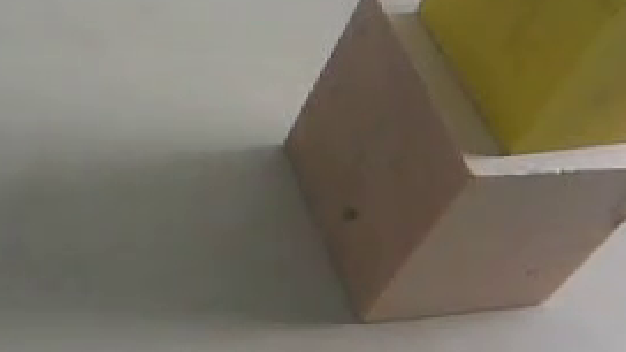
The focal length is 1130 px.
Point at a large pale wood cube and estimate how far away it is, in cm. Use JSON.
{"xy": [438, 226], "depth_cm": 33.3}
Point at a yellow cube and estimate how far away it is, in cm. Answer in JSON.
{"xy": [571, 60], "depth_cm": 29.9}
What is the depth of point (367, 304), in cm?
36.8
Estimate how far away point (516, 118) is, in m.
0.32
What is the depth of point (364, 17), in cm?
35.6
